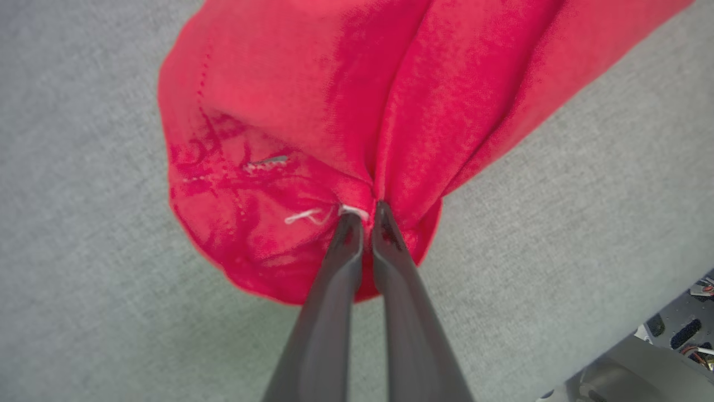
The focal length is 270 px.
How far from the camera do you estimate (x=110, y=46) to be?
0.09 m

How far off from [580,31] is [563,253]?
8.7 centimetres

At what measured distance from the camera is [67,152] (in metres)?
0.09

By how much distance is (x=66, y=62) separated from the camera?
88mm

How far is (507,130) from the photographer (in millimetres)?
101

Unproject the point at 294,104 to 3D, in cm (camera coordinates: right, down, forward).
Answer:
(-2.1, -3.0, 9.3)

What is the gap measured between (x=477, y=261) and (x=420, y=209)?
0.112ft

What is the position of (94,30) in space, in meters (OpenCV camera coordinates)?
(-0.089, -0.055, 0.088)

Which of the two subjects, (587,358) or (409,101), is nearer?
(409,101)

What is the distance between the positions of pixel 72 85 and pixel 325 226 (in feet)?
0.33

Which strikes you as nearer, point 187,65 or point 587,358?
point 187,65

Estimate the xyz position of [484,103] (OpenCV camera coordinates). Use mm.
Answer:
(47, -32, 100)

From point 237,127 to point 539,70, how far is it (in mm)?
110

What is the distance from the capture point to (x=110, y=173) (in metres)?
0.09

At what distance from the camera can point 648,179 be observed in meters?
0.11

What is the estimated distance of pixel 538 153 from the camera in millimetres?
105

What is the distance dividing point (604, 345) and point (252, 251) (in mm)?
167

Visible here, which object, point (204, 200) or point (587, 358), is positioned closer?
point (204, 200)

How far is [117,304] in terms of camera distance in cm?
9.6

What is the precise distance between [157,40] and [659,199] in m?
0.21

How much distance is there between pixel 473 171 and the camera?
0.10m
